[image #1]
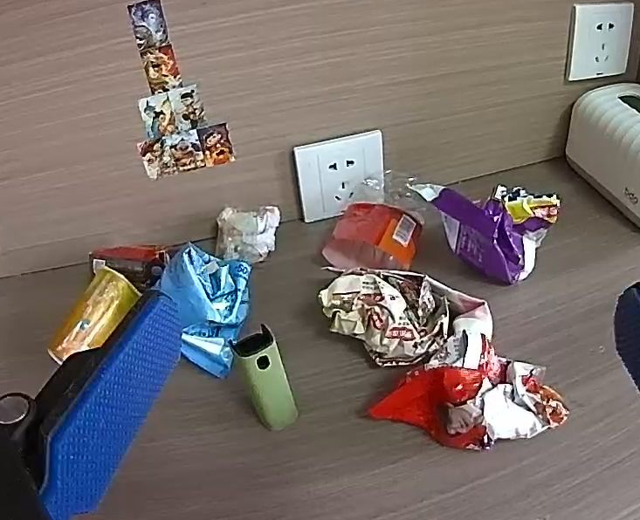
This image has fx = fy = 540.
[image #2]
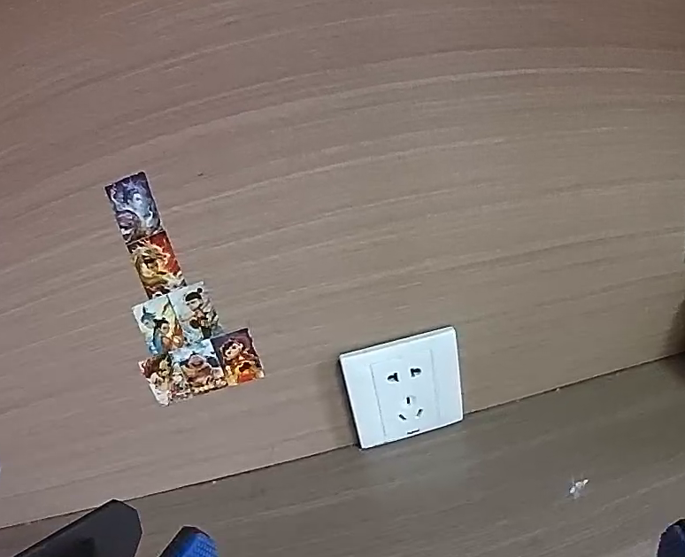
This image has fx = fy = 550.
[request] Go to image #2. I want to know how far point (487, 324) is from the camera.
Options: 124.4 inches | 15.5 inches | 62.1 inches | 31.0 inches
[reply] 15.5 inches
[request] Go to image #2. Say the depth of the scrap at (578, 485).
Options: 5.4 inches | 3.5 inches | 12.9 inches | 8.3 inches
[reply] 12.9 inches
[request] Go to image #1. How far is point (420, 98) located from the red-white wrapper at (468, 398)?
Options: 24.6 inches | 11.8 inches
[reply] 11.8 inches
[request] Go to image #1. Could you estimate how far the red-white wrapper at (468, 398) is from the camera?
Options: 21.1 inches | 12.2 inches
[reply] 12.2 inches
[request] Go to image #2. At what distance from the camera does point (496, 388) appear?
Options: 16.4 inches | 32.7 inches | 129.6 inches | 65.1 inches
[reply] 16.4 inches
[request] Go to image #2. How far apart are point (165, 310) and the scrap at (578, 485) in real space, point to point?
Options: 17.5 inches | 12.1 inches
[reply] 12.1 inches
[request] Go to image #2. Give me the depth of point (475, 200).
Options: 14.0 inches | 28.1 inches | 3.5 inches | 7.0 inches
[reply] 14.0 inches
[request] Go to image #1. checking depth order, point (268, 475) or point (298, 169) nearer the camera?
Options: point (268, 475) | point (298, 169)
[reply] point (268, 475)
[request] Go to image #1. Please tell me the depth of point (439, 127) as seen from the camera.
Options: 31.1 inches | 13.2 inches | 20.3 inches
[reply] 20.3 inches
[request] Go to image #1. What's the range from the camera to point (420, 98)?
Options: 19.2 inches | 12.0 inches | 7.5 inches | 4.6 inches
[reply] 19.2 inches
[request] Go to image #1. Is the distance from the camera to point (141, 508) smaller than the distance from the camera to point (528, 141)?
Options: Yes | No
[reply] Yes
